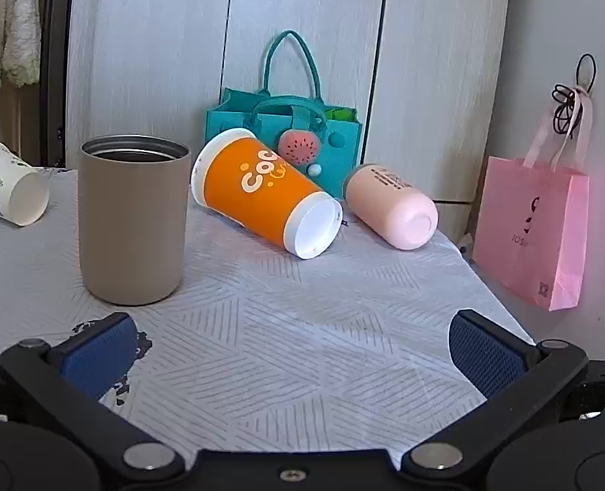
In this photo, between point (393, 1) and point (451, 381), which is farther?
point (393, 1)

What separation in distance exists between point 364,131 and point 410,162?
0.509 feet

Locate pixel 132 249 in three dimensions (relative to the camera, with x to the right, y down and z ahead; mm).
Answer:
(-108, 4, 297)

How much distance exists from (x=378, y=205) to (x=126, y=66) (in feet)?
2.506

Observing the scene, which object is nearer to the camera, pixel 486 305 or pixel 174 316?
pixel 174 316

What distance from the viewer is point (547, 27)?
0.984m

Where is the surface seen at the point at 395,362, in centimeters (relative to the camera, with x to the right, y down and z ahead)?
(6.1, 7.6, 30.6)

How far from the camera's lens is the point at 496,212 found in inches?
41.24

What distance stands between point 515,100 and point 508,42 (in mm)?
175

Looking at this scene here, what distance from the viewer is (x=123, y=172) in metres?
0.273

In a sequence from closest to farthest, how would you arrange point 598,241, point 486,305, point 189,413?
point 189,413
point 486,305
point 598,241

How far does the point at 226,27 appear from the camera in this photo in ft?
3.236

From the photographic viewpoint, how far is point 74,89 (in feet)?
3.170

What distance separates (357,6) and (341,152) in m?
0.383

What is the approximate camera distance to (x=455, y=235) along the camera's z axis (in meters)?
1.336

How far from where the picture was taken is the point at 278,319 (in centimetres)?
33.3

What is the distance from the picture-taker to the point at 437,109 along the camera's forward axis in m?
1.172
